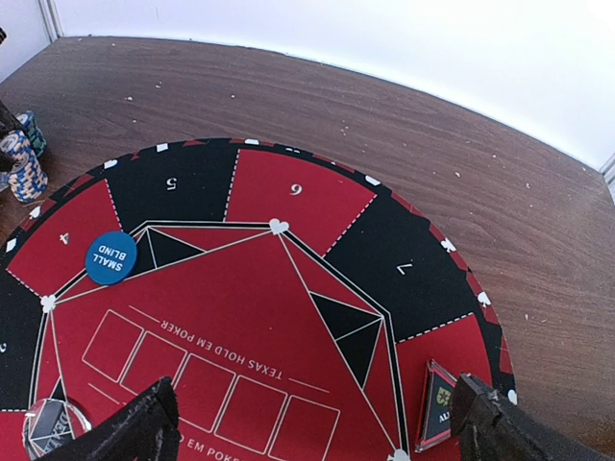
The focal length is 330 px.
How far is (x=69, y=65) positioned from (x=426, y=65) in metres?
0.58

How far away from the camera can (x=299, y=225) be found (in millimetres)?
273

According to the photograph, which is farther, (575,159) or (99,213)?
(575,159)

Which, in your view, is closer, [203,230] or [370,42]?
[203,230]

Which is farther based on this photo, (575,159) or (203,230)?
(575,159)

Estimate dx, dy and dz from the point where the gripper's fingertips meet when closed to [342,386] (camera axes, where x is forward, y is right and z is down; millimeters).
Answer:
(112, 19, 54)

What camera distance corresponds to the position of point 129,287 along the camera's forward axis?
0.22 metres

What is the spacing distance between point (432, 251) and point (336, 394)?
0.489ft

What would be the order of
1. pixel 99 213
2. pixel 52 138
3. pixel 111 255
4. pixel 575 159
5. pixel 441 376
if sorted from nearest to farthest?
pixel 441 376, pixel 111 255, pixel 99 213, pixel 52 138, pixel 575 159

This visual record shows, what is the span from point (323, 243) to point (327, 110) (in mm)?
185

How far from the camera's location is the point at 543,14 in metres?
0.30

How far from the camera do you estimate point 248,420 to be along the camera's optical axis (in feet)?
0.60

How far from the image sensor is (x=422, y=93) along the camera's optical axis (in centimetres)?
43.3

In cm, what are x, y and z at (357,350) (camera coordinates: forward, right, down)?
(22.0, 3.3, 8.7)

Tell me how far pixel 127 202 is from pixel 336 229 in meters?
0.19

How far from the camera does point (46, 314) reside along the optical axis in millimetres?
195

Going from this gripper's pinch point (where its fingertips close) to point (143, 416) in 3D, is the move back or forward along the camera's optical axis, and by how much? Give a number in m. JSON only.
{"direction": "back", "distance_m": 0.023}

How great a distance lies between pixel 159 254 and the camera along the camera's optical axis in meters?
0.24

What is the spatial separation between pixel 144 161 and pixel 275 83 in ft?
0.66

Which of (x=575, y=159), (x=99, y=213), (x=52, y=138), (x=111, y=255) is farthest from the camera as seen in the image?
(x=575, y=159)

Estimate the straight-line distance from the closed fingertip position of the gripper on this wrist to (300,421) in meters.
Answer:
0.12

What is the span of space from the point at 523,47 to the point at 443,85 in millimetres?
143

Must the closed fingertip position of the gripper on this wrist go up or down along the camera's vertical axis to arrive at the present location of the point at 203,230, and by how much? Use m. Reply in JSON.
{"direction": "up", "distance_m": 0.052}

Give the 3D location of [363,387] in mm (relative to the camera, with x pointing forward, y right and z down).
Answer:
(205, 35, 110)

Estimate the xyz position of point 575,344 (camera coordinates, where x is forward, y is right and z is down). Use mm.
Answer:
(238, 263, 117)

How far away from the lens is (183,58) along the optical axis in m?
0.42

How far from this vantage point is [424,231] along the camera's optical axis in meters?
0.29
